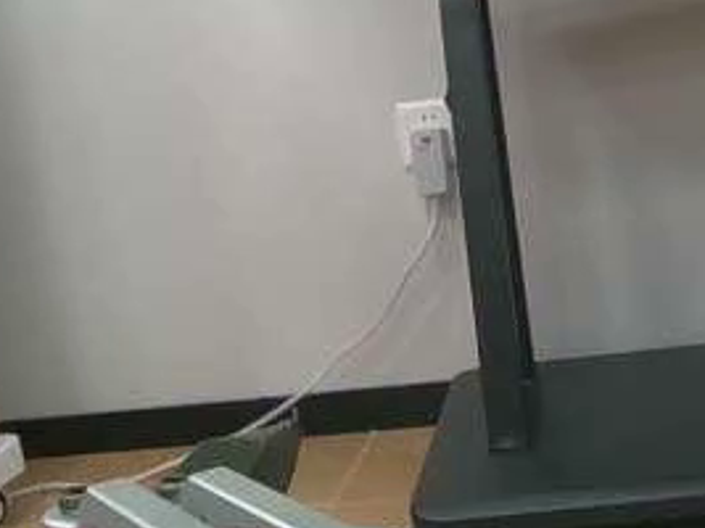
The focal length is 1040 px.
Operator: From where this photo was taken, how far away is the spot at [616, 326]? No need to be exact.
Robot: 4 feet
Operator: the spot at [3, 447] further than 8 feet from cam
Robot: No
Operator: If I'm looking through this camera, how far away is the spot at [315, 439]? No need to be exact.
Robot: 5 feet
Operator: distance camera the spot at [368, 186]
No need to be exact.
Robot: 5 feet
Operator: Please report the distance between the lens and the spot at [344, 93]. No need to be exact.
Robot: 4 feet
